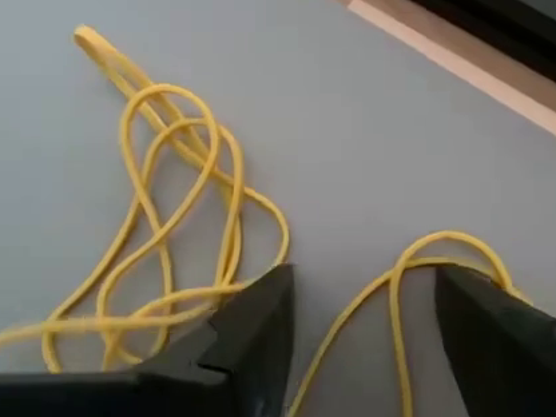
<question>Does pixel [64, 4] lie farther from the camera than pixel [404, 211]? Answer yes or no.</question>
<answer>yes</answer>
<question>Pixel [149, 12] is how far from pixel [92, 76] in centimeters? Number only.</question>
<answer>2.3</answer>
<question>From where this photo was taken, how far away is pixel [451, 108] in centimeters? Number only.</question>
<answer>10.7</answer>
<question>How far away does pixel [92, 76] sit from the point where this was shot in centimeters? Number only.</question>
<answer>12.2</answer>
